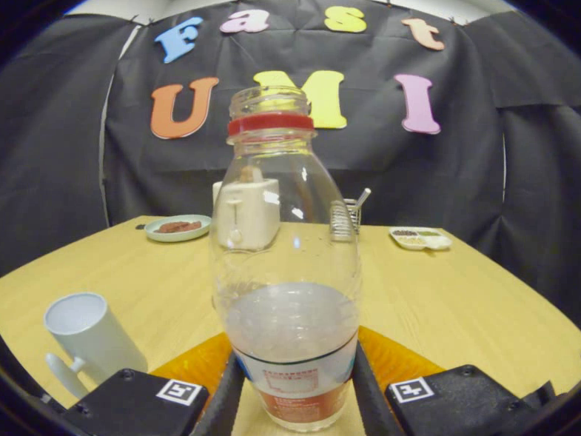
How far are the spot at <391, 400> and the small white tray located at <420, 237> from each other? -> 0.592 m
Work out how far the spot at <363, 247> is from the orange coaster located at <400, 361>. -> 0.439 m
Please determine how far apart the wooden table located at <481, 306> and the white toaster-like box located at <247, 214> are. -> 0.382 m
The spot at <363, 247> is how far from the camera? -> 0.512 m
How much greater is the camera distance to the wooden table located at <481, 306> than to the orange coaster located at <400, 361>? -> 0.172 m
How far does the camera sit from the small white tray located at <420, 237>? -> 0.565 m
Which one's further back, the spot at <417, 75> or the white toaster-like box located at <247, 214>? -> the spot at <417, 75>
